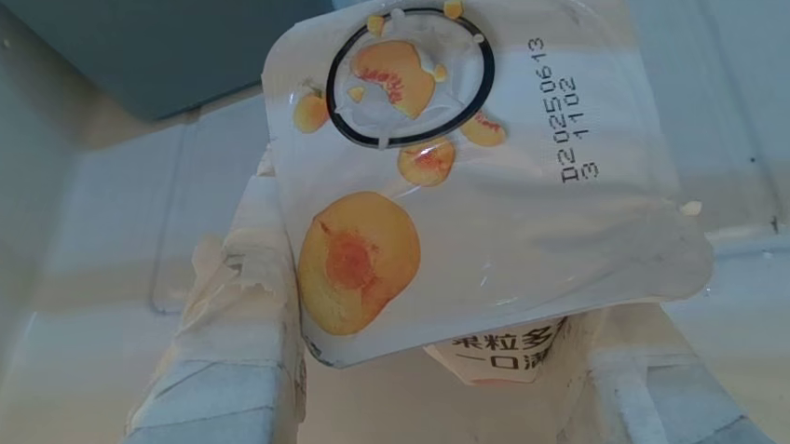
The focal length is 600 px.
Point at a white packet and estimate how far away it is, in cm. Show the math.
Location: (479, 192)
Edges: (280, 195), (656, 119)
Size in pixels = sqrt((656 - 280)**2 + (195 - 119)**2) = 384 px
Real size ~ 6.2 cm
Depth = focal length * real size / size in pixels = 600 * 6.2 / 384 = 9.7 cm
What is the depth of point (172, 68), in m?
0.25
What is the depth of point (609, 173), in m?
0.09
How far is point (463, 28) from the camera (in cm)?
10.1
